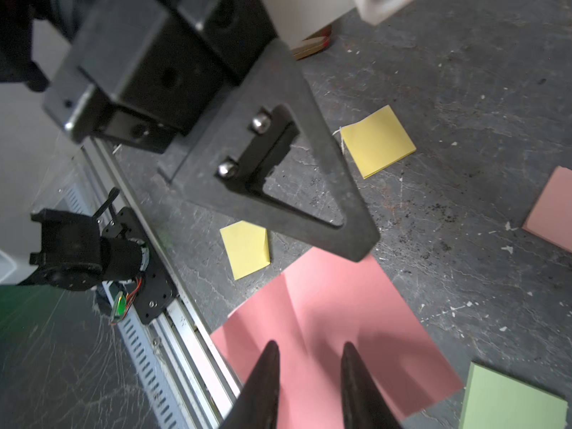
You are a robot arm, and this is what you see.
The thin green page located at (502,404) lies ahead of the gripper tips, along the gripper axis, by 3 inches.
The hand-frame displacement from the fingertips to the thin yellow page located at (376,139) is 3 inches to the right, 1 inch up and 11 inches forward.
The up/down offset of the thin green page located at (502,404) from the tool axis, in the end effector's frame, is 7 inches down.
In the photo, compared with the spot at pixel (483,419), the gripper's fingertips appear higher.
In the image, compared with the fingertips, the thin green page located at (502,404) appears lower.
